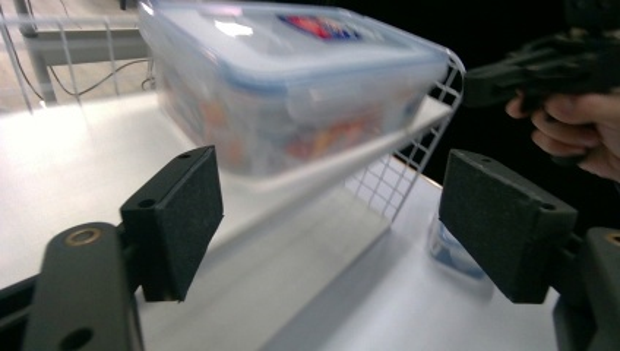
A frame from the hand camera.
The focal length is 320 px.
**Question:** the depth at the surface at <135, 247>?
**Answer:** ~6.4 cm

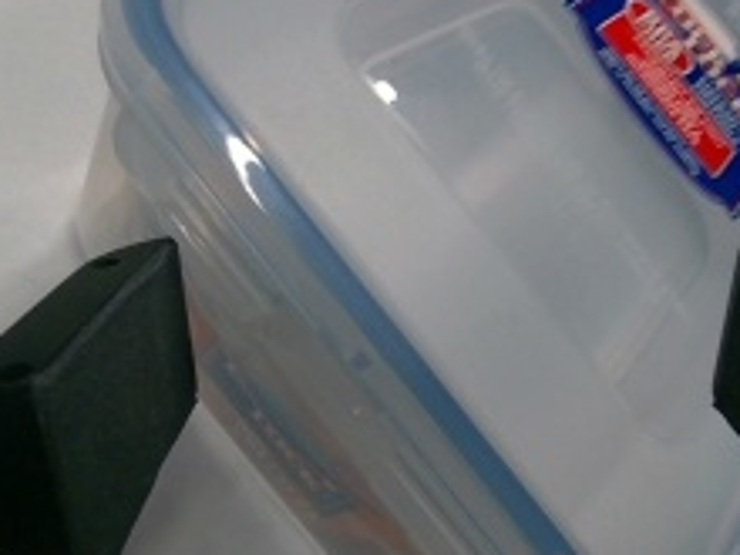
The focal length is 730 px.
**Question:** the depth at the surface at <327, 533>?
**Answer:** ~13.7 cm

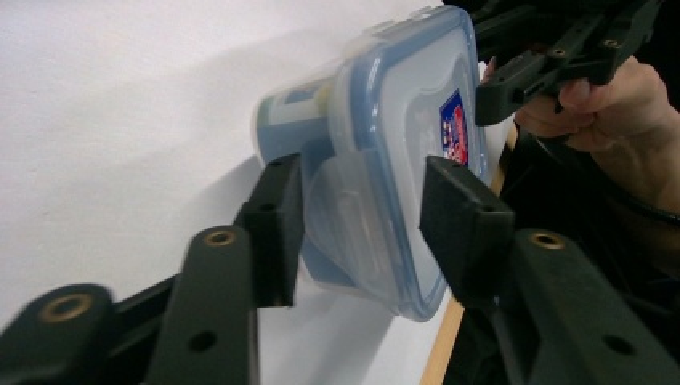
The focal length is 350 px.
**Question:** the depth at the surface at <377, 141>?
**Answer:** ~9.6 cm

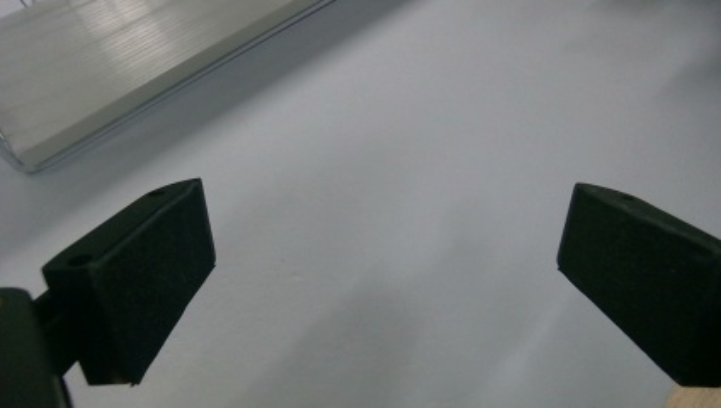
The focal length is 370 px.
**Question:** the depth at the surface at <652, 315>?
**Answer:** ~7.0 cm

